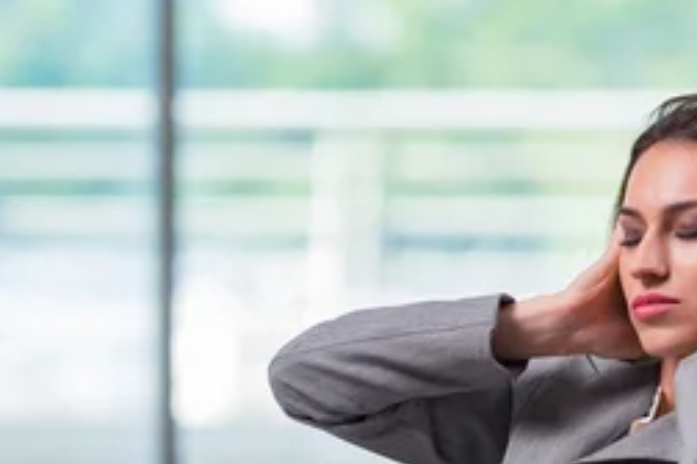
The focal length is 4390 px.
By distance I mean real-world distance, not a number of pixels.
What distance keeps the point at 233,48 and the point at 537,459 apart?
3285 millimetres

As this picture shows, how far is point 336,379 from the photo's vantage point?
14.9ft

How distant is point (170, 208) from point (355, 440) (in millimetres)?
2876

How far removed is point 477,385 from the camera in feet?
14.4

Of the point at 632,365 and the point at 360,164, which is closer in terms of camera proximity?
the point at 632,365

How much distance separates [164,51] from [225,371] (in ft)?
1.83

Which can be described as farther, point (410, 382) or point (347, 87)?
point (347, 87)

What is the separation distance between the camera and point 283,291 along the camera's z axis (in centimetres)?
753

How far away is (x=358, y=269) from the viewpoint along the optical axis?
7569 mm

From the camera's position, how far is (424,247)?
298 inches

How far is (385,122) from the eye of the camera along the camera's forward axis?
24.9ft

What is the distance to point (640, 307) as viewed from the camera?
4.14 meters

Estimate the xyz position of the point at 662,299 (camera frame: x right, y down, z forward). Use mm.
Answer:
(294, 64, 4131)

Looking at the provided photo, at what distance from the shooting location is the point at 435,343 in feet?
14.4

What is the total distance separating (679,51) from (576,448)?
140 inches

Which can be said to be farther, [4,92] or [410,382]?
[4,92]

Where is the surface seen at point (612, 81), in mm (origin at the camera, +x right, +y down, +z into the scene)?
(460, -263, 7694)

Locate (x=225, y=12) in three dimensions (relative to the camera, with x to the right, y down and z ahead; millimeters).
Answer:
(-210, -374, 7491)

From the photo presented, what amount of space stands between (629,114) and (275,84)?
633mm

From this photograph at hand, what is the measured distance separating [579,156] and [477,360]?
3.30m

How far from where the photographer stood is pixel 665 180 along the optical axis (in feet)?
13.5
